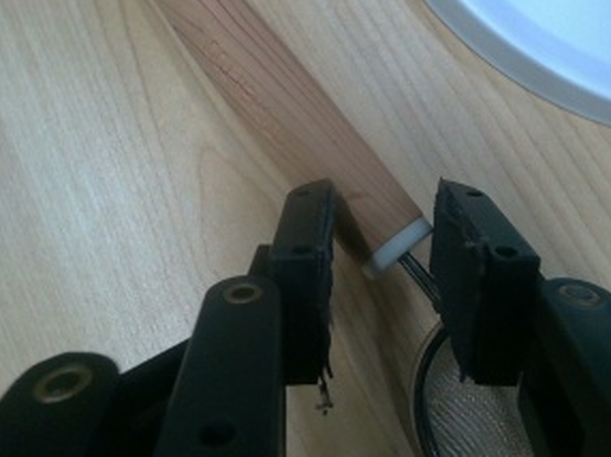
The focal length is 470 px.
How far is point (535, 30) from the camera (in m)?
0.138
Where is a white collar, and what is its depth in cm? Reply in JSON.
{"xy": [398, 242], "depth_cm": 9.7}
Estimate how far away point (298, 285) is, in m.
0.075
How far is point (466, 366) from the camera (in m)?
0.080
